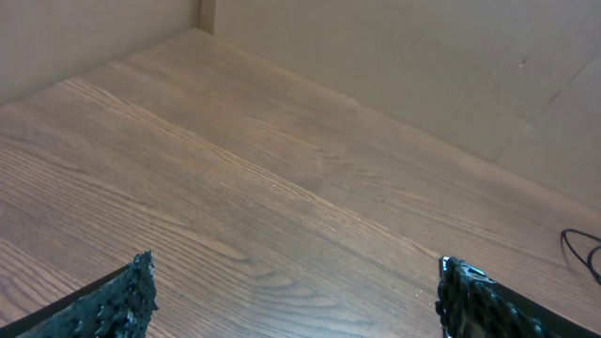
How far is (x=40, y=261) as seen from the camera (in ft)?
1.104

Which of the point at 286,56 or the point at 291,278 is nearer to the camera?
the point at 291,278

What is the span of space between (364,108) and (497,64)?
29.7cm

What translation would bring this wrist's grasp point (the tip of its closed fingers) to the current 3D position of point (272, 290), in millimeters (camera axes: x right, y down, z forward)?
(-35, 119, 290)

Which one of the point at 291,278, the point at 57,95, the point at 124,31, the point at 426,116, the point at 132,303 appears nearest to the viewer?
the point at 132,303

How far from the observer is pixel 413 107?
758mm

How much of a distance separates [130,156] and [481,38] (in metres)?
0.706

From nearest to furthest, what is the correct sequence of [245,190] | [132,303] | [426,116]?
[132,303]
[245,190]
[426,116]

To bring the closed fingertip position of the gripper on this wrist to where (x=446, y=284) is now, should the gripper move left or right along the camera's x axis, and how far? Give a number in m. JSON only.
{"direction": "right", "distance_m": 0.047}

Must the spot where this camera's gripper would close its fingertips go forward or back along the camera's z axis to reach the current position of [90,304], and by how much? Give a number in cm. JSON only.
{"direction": "back", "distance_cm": 2.6}

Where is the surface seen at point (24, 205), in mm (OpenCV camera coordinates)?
(-344, 44, 376)

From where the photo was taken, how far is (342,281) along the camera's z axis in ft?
1.380

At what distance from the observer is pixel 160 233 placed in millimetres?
398

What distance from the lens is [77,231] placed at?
0.370m

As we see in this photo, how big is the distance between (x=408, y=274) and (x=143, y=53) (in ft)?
2.313

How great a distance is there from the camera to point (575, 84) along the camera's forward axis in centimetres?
61.9

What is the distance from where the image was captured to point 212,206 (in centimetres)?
44.9

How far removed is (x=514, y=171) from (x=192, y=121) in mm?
768

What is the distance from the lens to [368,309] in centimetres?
40.2

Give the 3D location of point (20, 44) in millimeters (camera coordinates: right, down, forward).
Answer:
(-449, -200, 483)

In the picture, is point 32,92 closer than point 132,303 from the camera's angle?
No

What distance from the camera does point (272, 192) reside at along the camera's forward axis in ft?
1.633

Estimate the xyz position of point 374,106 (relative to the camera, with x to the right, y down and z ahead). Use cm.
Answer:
(18.9, -16.4, 79.4)

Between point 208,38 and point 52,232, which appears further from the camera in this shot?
point 208,38

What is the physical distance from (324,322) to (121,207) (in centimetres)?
30.6

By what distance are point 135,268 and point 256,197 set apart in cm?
39.8

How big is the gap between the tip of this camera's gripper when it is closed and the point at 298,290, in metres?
0.323
